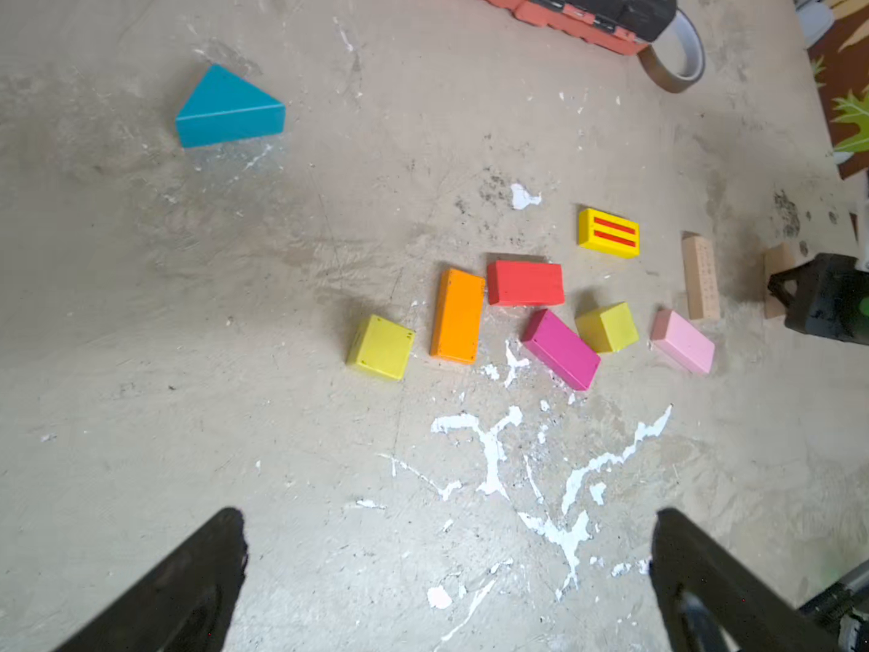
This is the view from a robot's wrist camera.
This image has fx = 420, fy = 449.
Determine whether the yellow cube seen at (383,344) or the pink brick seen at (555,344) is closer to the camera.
yellow cube

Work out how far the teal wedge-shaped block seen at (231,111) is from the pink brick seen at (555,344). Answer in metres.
0.252

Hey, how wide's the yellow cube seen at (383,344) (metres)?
0.032

